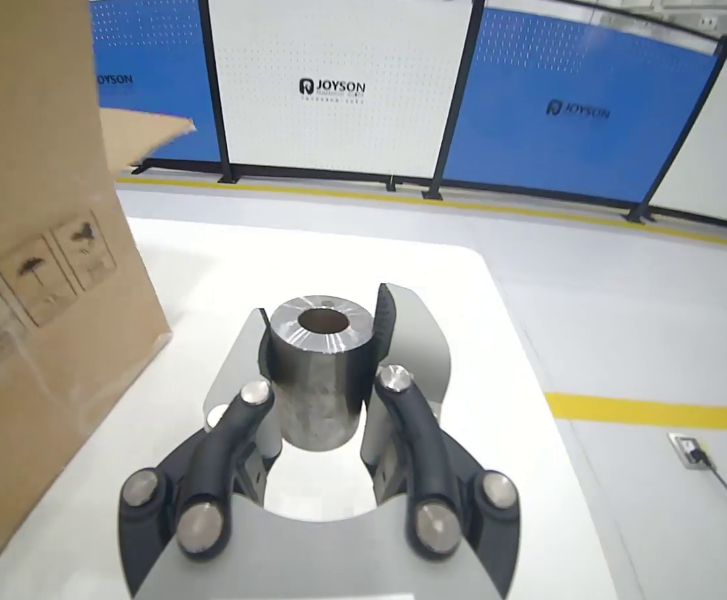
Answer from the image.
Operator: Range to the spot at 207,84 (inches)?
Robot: approximately 73.0 inches
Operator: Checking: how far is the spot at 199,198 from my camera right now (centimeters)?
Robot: approximately 195.7 centimeters
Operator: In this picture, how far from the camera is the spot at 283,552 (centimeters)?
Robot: approximately 6.0 centimeters
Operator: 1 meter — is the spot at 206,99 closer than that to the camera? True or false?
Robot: false
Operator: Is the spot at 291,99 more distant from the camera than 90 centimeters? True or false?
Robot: true
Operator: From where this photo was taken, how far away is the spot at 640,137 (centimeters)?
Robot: approximately 201.4 centimeters
